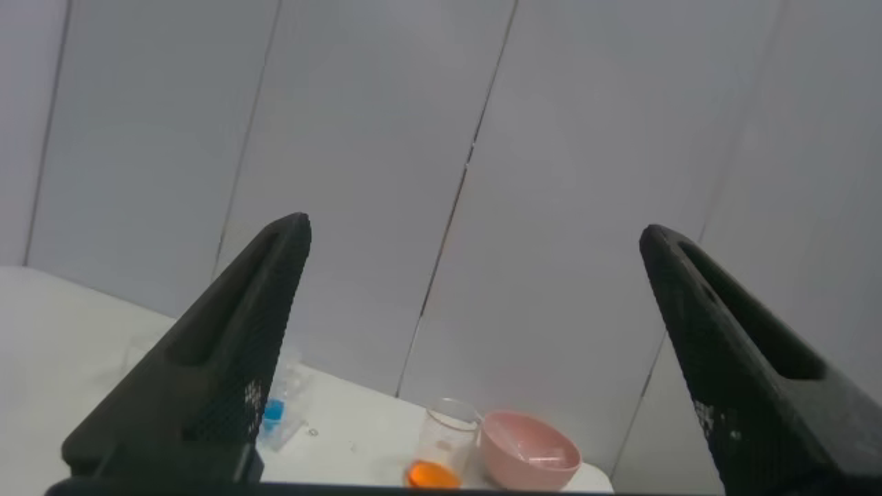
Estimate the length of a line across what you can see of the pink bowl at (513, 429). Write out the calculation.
Real span ≈ 14.9 cm
Opposite edges: (480, 446), (580, 457)
Span in the image = √((580 - 480)² + (457 - 446)²) = 101 px
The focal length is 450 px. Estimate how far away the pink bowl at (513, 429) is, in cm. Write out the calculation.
Distance from the camera = focal length · real span / span in the image = 450 · 14.9 / 101 = 66.4 cm
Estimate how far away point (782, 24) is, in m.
0.67
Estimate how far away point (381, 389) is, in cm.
81.8
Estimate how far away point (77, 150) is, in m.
0.84
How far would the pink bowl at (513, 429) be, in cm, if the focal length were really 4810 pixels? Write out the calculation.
Distance from the camera = focal length · real span / span in the image = 4810 · 14.9 / 101 = 709.6 cm
